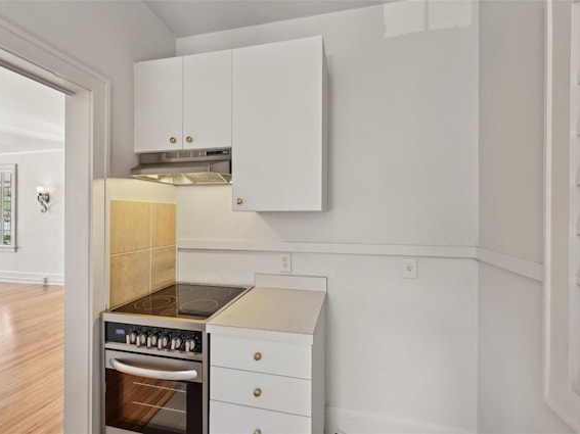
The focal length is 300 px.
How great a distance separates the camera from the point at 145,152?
173 cm

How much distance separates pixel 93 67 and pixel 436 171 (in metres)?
1.84

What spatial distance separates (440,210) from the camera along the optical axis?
170 cm

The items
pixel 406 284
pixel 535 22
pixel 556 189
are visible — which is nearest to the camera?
pixel 556 189

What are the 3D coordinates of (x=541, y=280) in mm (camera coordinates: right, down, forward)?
(848, 214, 1028)

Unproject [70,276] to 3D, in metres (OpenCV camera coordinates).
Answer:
(-1.07, 0.29, 1.46)

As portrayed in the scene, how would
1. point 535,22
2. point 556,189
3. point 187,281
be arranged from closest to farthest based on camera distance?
1. point 556,189
2. point 535,22
3. point 187,281

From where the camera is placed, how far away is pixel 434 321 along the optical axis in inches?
67.7

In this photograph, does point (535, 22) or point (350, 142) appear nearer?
point (535, 22)

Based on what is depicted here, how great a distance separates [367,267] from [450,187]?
25.2 inches

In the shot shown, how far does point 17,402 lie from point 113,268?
59.3 inches

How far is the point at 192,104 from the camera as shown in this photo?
1.65 m

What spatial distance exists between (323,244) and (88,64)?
59.4 inches

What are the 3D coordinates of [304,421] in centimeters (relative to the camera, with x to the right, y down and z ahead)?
(6, 81, 120)

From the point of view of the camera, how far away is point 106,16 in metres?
1.52

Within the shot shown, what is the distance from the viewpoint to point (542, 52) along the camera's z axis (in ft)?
3.41

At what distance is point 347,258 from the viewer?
72.0 inches

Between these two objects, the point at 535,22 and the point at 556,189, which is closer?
the point at 556,189

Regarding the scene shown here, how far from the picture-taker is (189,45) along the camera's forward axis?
2.09 meters

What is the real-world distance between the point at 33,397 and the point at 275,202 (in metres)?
2.31

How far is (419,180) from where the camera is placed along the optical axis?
1730 mm

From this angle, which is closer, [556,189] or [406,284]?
[556,189]

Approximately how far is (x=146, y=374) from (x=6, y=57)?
138 cm
